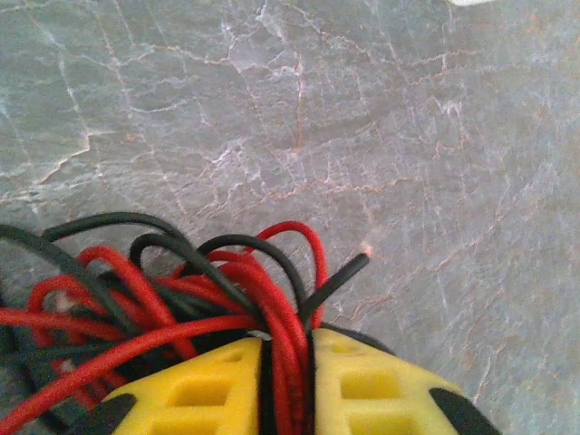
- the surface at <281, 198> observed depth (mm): 142
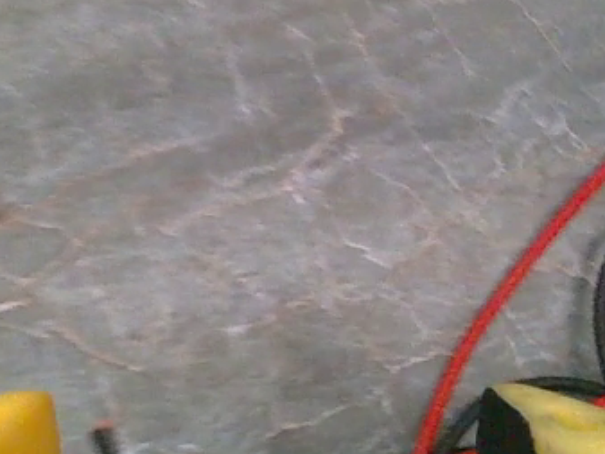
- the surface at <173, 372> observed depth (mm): 176
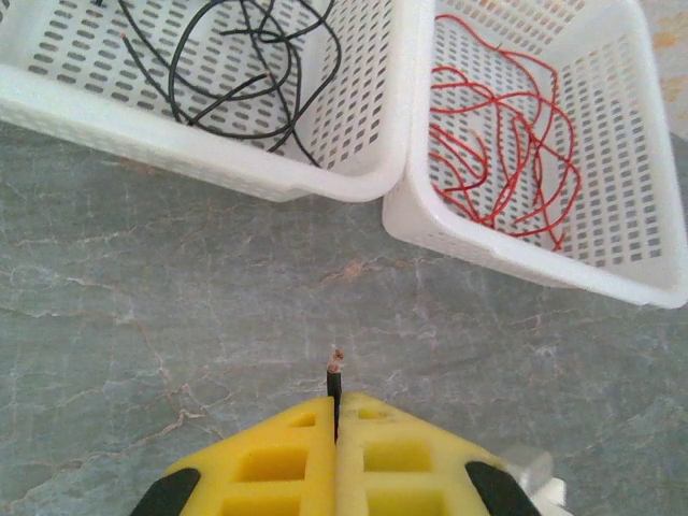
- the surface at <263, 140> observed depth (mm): 319
